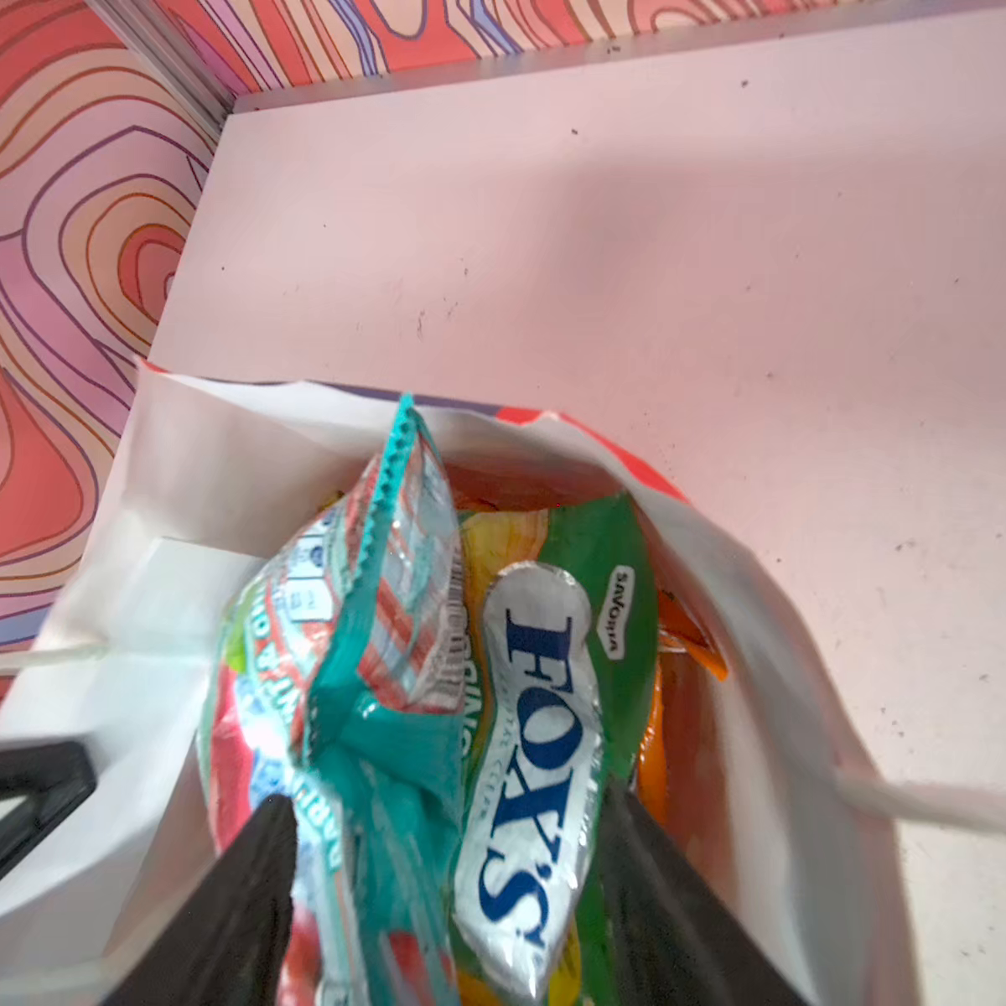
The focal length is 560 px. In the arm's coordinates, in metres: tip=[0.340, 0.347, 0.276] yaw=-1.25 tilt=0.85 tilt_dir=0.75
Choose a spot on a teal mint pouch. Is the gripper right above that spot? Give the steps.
Teal mint pouch: at (378, 610)
Going straight down, the gripper lands at: (519, 776)
Error right in the picture ≈ -0.014 m
Error up in the picture ≈ 0.034 m
Picture right, in the arm's axes = (cos(yaw), sin(yaw)) = (cos(-1.25), sin(-1.25)) = (0.315, -0.949)
Picture up, in the arm's axes = (-sin(yaw), cos(yaw)) = (0.949, 0.315)
Move = error right × picture right + error up × picture up = -0.014 × (0.315, -0.949) + 0.034 × (0.949, 0.315) = (0.028, 0.024) m
Target = tip + move = (0.340, 0.347) + (0.028, 0.024) = (0.368, 0.371) m
Length of the move = √(0.028² + 0.024²) = 0.037 m
Lined up (within 0.02 m)? 0.037 ≥ 0.02, so no
